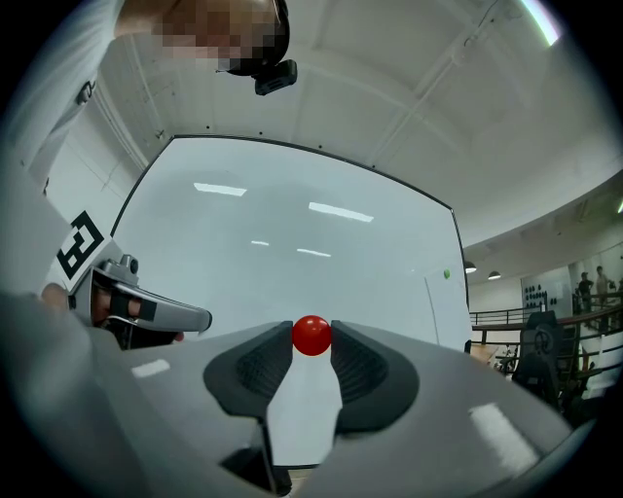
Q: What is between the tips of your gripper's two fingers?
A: A glossy red ball is between the tips of my gripper's fingers.
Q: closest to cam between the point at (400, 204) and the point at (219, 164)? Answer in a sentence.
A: The point at (219, 164) is the nearer one.
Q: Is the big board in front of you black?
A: No, the big board is white.
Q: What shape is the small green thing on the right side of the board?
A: The small green thing looks round.
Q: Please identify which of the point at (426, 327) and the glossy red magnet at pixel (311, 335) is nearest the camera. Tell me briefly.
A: The glossy red magnet at pixel (311, 335), it seems.
